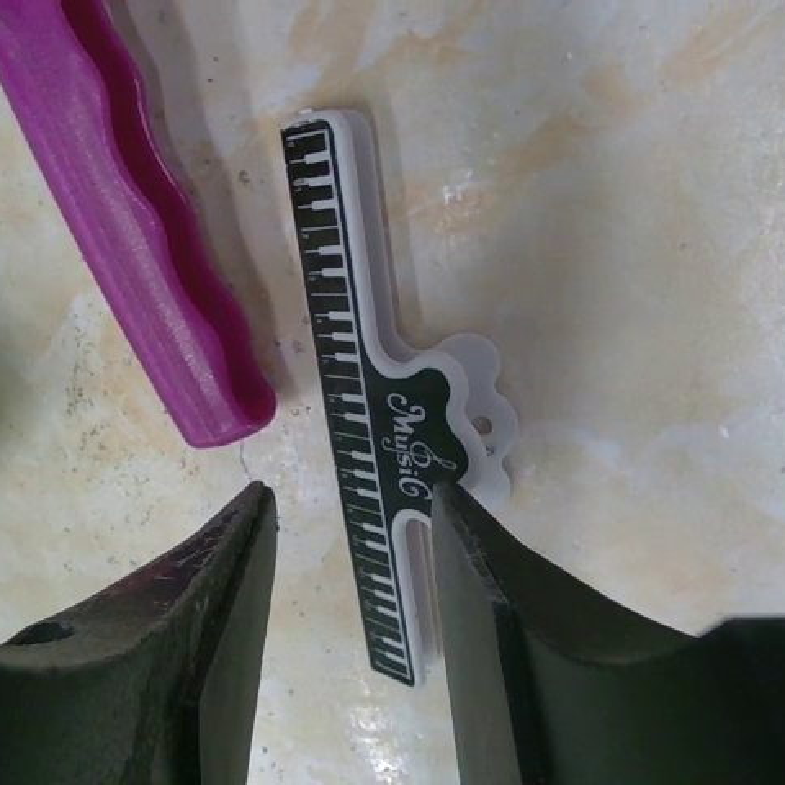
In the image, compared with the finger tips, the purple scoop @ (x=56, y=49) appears higher.
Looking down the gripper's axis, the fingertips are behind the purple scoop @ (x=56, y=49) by 0.06 m.
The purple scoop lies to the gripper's left.
